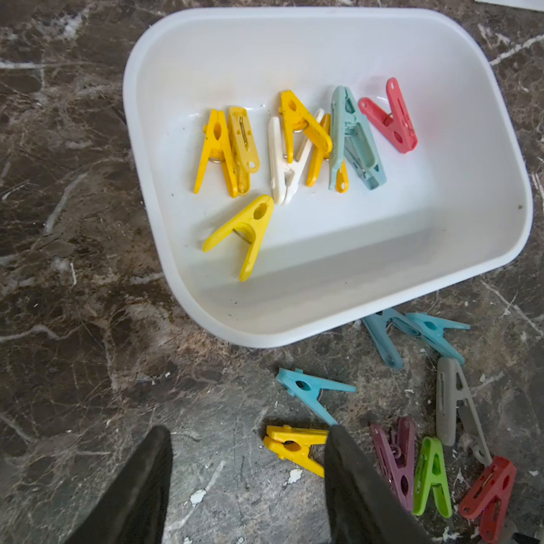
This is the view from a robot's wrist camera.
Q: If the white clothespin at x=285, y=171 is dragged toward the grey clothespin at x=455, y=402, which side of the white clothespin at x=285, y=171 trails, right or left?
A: left
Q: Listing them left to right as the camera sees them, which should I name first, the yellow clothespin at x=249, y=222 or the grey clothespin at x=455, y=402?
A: the yellow clothespin
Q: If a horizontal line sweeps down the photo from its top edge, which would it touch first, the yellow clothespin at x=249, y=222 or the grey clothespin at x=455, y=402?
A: the yellow clothespin
